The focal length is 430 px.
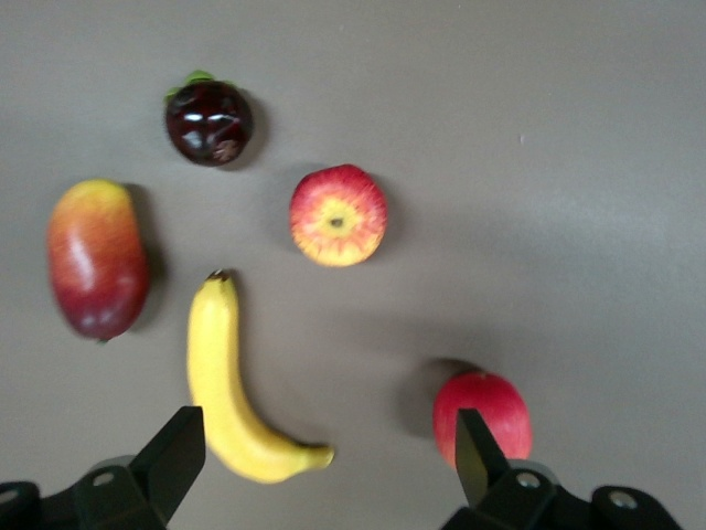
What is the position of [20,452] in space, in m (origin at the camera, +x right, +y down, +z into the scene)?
(-0.305, 0.165, 0.385)

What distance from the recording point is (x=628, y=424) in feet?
1.234

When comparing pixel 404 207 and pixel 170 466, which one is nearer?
pixel 170 466

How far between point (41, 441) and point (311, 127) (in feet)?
1.207

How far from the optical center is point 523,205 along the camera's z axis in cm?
34.2

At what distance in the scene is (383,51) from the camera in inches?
12.67

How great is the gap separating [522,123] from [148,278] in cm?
31.5

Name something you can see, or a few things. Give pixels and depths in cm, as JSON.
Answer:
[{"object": "banana", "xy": [231, 387], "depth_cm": 34.1}, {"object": "red-yellow mango", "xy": [98, 261], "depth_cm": 30.0}, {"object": "apple", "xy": [338, 215], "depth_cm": 28.3}]

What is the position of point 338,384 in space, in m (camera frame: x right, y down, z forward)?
(-0.016, 0.100, 0.372)

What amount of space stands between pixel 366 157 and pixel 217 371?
204 millimetres

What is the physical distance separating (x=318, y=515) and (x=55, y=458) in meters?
0.245

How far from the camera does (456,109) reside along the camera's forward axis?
32.9cm

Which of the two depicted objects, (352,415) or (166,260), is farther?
(352,415)

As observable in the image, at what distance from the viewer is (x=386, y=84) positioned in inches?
12.85

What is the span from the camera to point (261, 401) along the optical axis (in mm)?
376

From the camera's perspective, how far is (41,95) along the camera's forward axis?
32.8 cm

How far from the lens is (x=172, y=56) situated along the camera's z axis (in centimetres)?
32.3

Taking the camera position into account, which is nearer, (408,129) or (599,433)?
(408,129)
